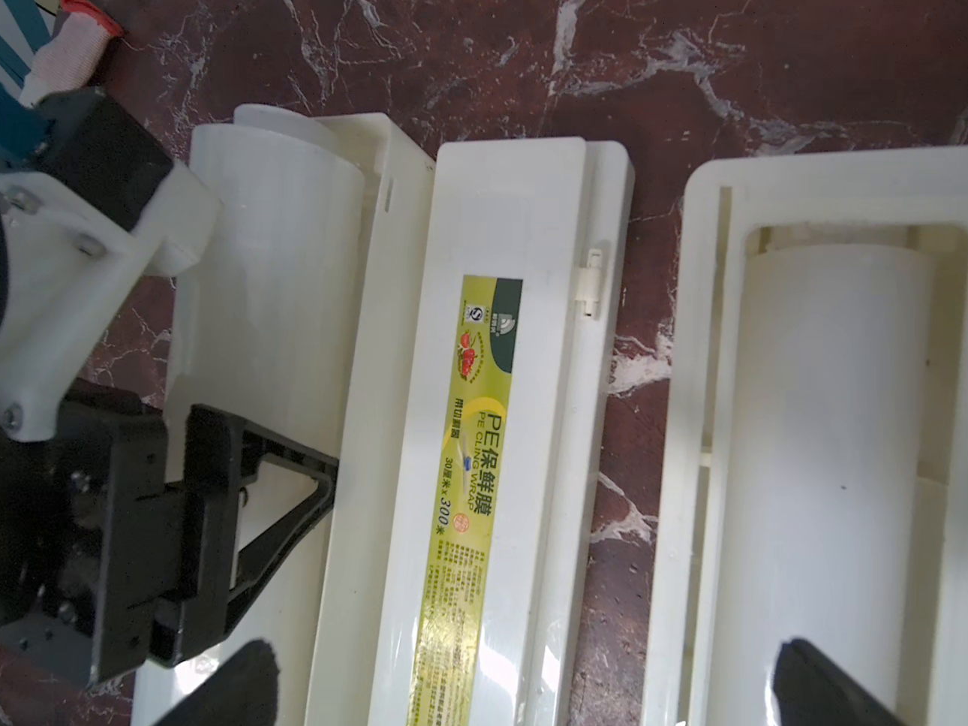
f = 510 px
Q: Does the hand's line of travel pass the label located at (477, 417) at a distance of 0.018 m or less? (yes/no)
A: no
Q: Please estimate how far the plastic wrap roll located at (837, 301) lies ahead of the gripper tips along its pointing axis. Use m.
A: approximately 0.079 m
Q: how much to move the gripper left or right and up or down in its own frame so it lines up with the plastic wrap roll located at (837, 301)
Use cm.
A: right: 9.0 cm and up: 4.1 cm
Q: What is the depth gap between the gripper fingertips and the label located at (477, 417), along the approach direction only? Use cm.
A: approximately 13.4 cm
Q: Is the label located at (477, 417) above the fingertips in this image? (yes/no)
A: yes
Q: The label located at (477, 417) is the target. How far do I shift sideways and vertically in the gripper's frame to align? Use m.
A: left: 0.022 m and down: 0.029 m
